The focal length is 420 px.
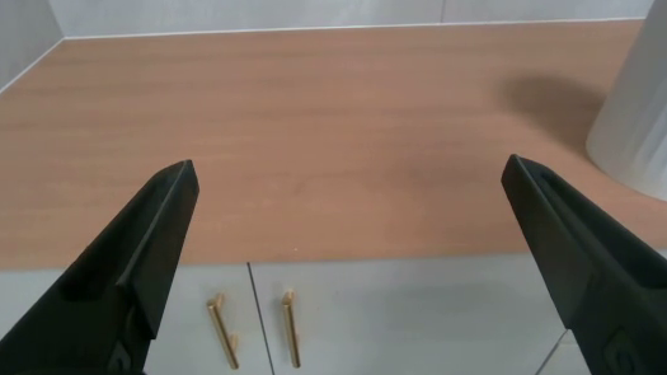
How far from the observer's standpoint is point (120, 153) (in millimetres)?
521

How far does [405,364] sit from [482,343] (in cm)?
11.2

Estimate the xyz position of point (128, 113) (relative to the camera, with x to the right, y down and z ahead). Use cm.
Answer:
(-30.0, -10.8, 59.8)

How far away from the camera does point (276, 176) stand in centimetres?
48.5

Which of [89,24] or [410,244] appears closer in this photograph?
[410,244]

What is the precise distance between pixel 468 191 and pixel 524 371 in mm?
360

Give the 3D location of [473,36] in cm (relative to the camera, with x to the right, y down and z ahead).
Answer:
(28.0, -30.3, 84.1)

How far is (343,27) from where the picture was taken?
0.874 m

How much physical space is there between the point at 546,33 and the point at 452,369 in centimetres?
67.4

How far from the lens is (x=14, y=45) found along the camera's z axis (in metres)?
0.705

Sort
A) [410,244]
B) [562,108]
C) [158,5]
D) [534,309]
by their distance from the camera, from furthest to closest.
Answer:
[158,5] → [562,108] → [534,309] → [410,244]

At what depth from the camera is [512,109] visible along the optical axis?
23.87 inches

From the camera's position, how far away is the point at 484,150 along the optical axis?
526 millimetres

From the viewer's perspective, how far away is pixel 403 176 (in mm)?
486

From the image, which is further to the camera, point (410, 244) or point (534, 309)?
point (534, 309)

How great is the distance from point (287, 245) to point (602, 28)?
857mm

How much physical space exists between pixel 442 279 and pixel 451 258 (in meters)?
0.039

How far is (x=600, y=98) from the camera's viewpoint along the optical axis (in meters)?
0.633

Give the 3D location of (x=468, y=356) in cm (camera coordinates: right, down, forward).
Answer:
(19.1, 24.1, 59.1)

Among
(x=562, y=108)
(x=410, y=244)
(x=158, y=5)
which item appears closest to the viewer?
(x=410, y=244)

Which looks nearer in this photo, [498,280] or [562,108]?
[498,280]

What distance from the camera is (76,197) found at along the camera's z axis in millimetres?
455

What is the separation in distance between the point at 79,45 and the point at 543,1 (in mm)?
945
